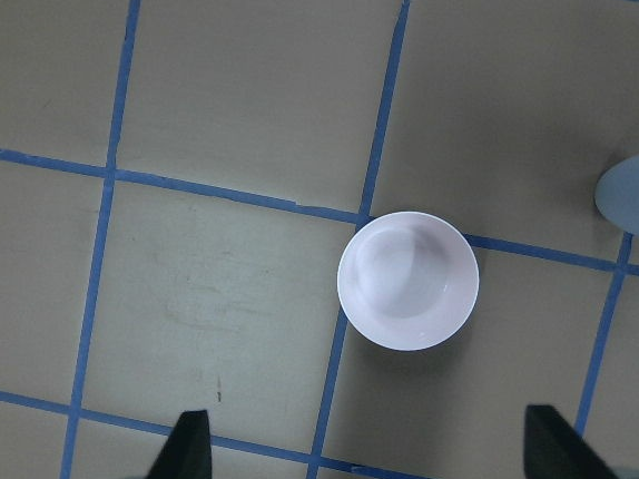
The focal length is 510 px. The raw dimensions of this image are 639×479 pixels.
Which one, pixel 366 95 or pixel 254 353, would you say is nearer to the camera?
pixel 366 95

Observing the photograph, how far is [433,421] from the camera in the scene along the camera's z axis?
1.615ft

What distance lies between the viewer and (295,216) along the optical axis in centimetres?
47.8

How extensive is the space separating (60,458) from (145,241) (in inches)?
9.33

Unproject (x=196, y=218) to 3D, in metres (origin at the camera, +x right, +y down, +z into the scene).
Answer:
(-0.115, -0.019, 0.483)

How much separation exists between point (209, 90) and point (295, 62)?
0.08 metres

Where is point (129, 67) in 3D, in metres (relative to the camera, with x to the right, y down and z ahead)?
(-0.174, -0.158, 0.471)

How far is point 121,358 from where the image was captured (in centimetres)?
50.2

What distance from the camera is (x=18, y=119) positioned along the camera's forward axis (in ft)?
1.58

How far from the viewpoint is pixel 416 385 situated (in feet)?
1.60

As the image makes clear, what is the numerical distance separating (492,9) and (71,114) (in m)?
0.39

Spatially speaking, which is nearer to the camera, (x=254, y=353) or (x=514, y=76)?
(x=514, y=76)

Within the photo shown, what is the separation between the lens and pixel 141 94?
47.3cm

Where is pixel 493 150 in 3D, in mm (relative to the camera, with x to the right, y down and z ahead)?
(157, -80, 462)

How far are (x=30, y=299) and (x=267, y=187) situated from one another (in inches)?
10.03

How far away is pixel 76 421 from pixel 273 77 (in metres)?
0.38

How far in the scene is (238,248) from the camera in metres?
0.48

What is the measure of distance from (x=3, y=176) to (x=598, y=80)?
55.3 cm

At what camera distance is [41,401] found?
0.51 metres

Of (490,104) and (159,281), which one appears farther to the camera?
(159,281)

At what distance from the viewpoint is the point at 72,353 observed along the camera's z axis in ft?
1.65
